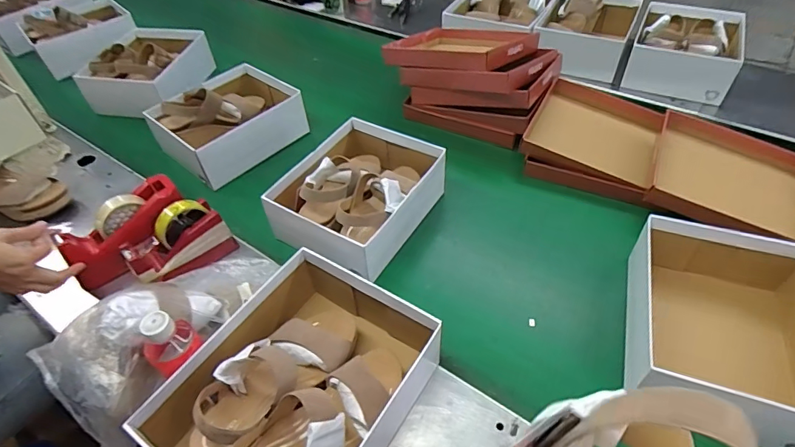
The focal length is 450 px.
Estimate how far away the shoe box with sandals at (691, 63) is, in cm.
107.4
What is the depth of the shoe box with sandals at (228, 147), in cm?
97.8
